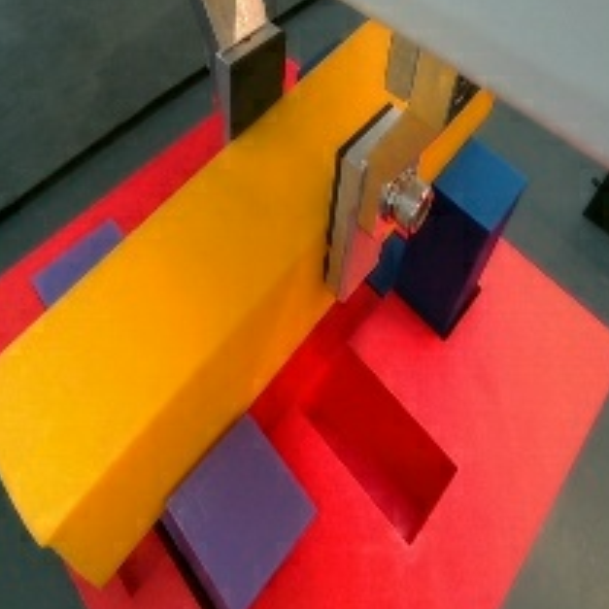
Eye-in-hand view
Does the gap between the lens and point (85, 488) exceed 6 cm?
yes
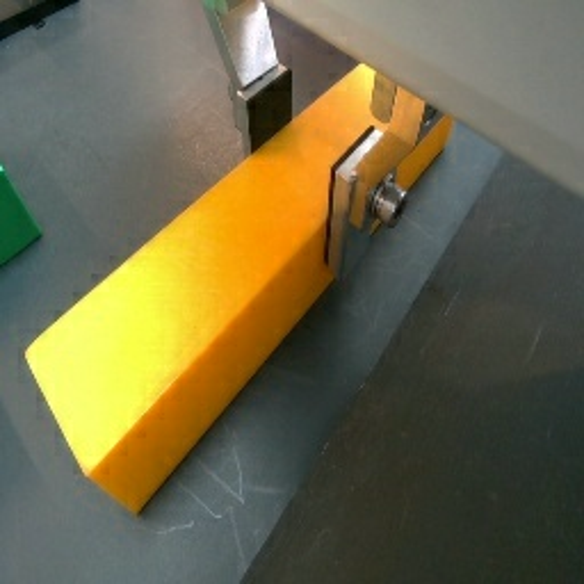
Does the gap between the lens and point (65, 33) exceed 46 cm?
no
